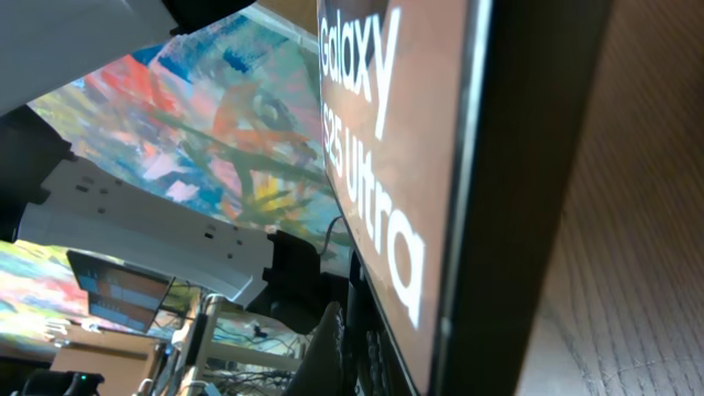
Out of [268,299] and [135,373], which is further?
[135,373]

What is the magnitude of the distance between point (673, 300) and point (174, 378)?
1.70 m

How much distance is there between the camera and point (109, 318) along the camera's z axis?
219.7 cm

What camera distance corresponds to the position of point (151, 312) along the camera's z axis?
6.729ft

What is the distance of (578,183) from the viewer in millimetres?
279

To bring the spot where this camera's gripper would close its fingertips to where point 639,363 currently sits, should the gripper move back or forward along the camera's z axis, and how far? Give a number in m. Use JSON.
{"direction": "forward", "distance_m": 0.113}

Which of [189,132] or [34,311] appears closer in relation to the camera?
[189,132]

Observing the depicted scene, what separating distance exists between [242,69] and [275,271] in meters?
0.67

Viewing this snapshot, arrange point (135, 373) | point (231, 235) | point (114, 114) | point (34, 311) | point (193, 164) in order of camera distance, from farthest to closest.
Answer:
point (135, 373) → point (34, 311) → point (193, 164) → point (114, 114) → point (231, 235)

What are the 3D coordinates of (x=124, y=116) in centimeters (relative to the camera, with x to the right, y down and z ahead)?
(-64.7, -23.2, 102.3)

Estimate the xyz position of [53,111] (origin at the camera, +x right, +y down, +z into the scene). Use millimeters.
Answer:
(-869, -249, 1038)

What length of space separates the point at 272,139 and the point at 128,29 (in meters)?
0.89

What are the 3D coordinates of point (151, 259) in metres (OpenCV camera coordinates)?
(-0.168, 0.053, 0.301)

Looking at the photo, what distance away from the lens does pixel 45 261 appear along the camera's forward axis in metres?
2.20

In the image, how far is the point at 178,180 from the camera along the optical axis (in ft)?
4.12

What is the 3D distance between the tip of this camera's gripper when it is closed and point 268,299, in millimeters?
276

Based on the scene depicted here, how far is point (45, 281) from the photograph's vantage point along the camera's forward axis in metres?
2.48

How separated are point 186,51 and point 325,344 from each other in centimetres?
93.5

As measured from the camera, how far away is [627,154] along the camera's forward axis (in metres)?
0.25

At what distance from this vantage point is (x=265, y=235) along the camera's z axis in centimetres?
36.0

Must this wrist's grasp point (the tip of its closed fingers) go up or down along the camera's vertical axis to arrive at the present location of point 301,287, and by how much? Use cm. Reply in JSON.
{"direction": "down", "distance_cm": 5.9}

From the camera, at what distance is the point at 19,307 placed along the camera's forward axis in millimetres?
2993

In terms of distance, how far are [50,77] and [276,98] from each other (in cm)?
76.2

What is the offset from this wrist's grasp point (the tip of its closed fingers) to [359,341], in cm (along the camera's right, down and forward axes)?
(0.2, -0.4, -2.0)

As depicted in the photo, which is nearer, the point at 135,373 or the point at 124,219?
the point at 124,219

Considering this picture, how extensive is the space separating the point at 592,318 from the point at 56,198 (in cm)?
39.3

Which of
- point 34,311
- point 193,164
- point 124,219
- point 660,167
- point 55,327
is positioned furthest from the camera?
point 55,327
